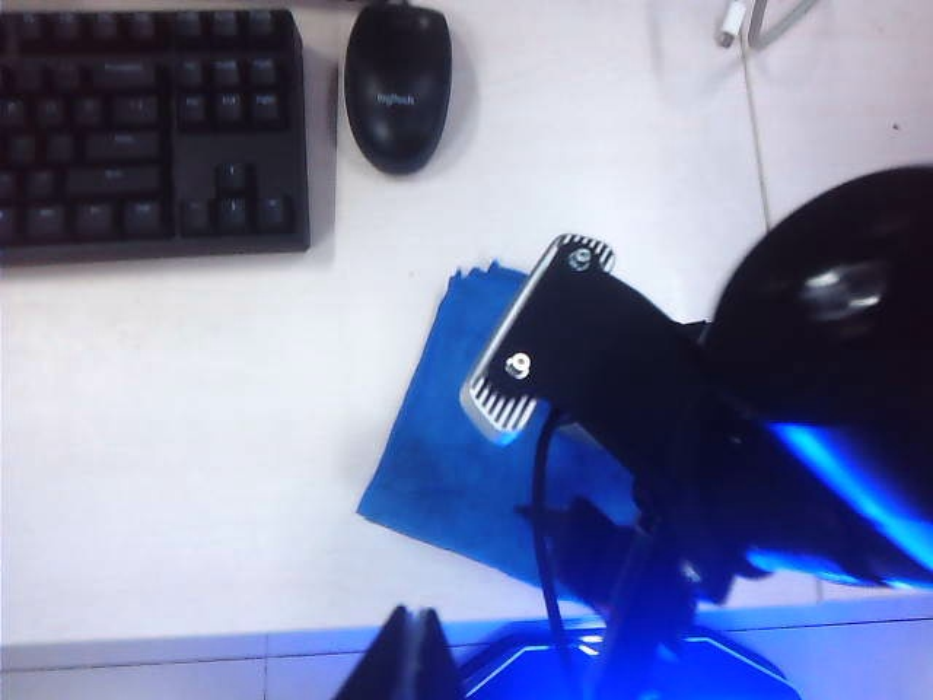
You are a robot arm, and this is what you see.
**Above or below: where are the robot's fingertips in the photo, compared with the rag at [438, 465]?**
below

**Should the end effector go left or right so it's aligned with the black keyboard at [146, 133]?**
left

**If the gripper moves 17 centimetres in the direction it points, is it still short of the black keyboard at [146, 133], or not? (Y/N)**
Y

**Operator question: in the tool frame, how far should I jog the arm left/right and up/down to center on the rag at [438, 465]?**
1.5 centimetres left, then 14.9 centimetres down

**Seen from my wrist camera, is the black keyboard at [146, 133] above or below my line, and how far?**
0.9 centimetres up

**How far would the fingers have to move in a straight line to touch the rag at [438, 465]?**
~26.5 centimetres

